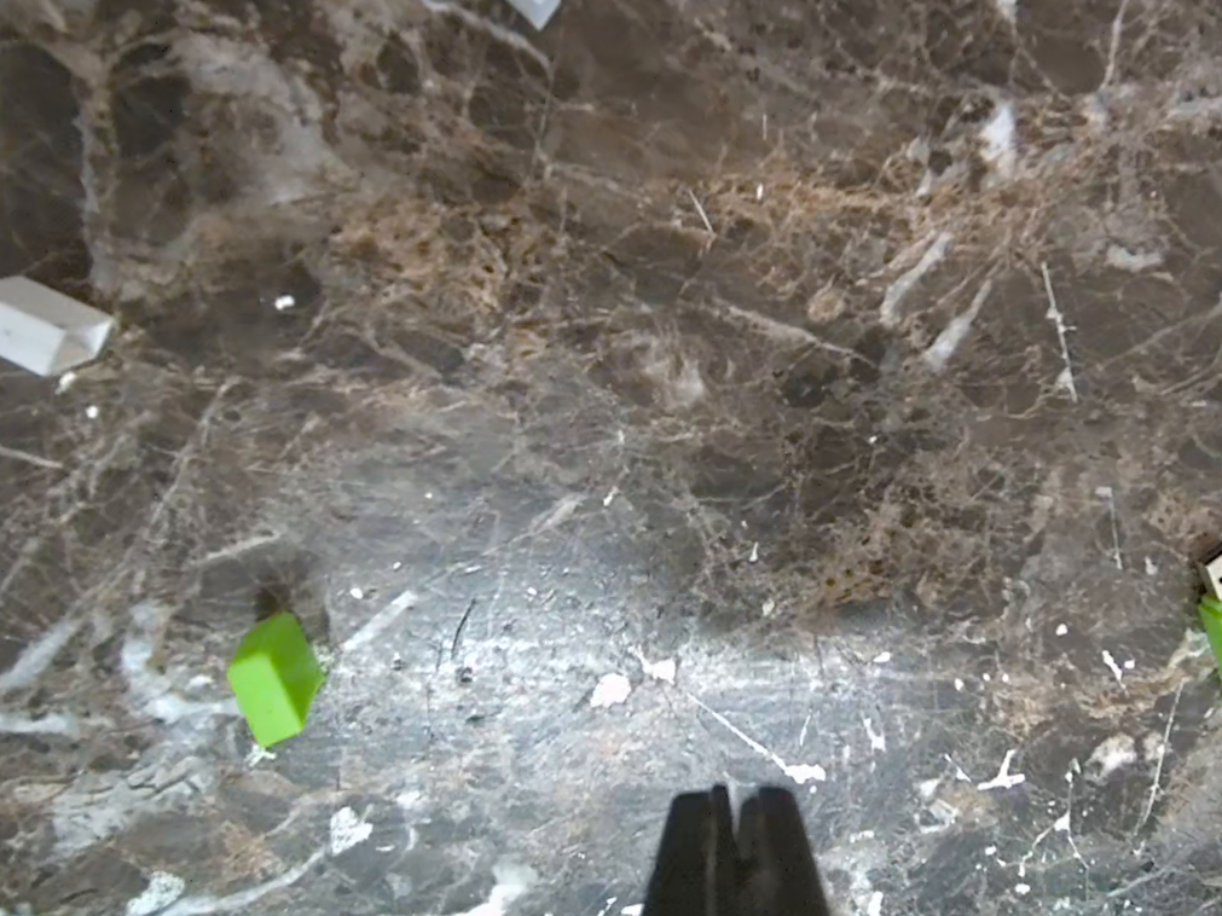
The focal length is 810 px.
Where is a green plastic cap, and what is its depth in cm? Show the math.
Location: (274, 668)
Edge pixels: (251, 629), (300, 730)
Apparent span = sqrt((300 - 251)^2 + (730 - 629)^2) = 112 px
True span: about 2.0 cm
Distance = focal length * true span / apparent span = 810 * 2.0 / 112 = 14.5 cm
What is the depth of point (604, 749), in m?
0.19
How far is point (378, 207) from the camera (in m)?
0.16
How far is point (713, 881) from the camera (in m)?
0.08
